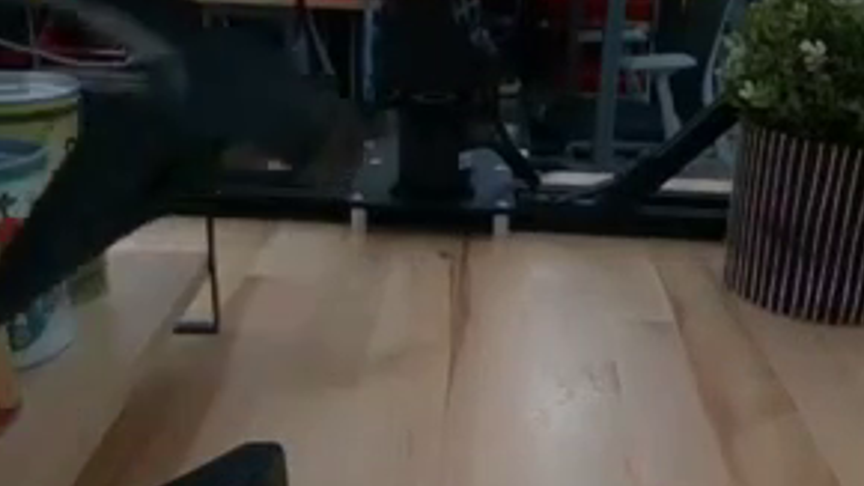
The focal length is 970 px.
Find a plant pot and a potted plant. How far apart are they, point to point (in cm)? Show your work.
Plant pot: at (829, 216), depth ≈ 58.2 cm
Potted plant: at (862, 76), depth ≈ 54.9 cm
Gap across the image ≈ 7.6 cm
Depth gap = 58.2 − 54.9 = 3.3 cm
Total distance = √(gap across the image² + depth gap²) = √(7.6² + 3.3²) = 8.3 cm
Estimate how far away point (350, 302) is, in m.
0.588
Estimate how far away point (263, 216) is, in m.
0.727
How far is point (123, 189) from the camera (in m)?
0.233
